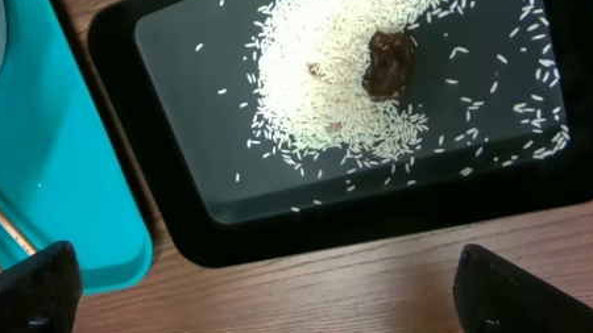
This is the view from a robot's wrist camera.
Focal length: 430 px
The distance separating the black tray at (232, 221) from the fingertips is 238 mm.
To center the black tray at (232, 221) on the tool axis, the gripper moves 26 mm left and 142 mm down.
